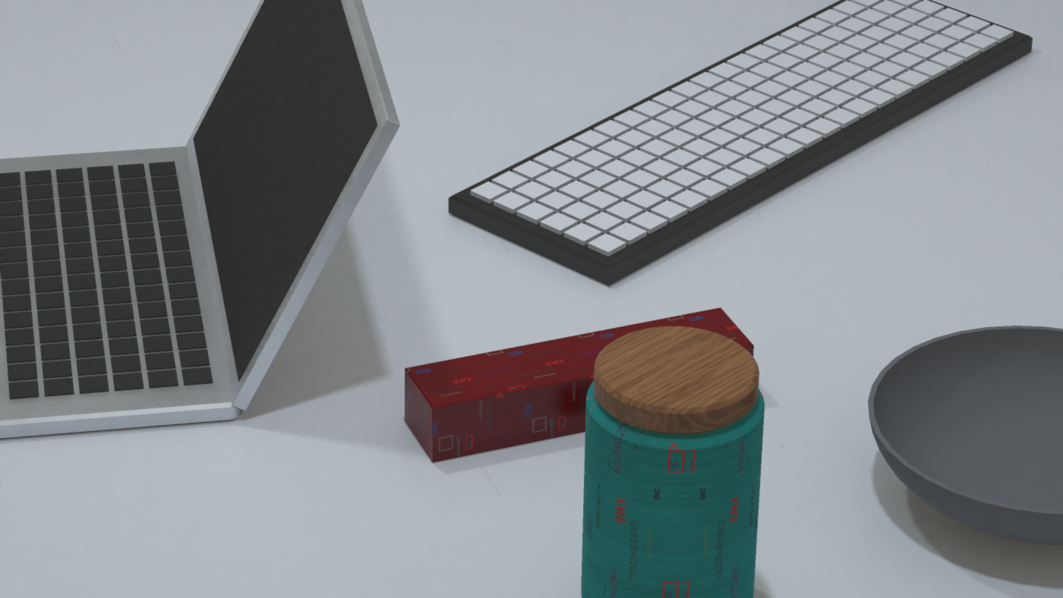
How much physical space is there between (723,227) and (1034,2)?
40.2cm

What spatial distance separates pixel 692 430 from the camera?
1.55 metres

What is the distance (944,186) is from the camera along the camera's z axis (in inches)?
80.44

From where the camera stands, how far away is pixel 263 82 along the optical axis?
6.374ft

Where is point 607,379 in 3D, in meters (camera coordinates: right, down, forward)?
(0.036, 0.039, 1.571)

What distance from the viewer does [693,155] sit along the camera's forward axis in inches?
80.20

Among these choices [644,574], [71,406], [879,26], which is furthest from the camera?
[879,26]

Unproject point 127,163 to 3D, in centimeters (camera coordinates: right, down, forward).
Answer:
(-25.0, -8.4, 202.9)

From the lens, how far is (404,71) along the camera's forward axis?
2.17m

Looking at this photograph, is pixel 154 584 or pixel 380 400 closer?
pixel 154 584

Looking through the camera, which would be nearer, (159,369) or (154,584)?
(154,584)

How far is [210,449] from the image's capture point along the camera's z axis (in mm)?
1771

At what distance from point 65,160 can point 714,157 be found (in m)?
0.40

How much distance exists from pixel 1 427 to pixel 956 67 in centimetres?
72.0

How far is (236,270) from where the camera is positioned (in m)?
1.86

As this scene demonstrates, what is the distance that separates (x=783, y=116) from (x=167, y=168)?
1.284 ft

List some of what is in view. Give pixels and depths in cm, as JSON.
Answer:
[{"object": "jar", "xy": [672, 467], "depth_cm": 156.0}]

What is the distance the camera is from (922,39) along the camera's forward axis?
2187 mm
